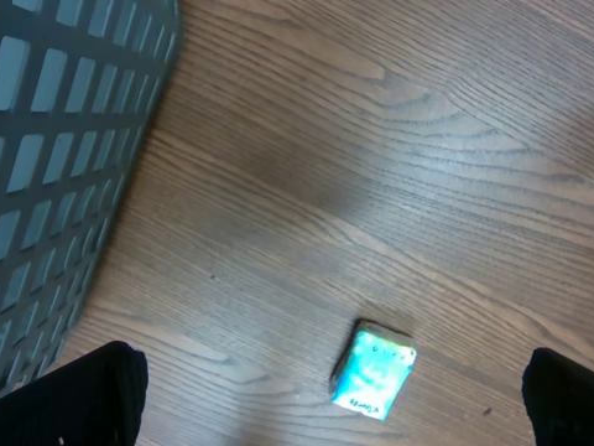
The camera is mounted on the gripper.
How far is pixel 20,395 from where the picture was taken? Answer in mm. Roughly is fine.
70 millimeters
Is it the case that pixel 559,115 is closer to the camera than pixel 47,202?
no
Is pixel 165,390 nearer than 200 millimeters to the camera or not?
no
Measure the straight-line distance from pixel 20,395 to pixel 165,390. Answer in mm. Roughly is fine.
354 millimeters
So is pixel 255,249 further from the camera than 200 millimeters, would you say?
yes
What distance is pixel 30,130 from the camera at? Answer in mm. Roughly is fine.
173 millimeters
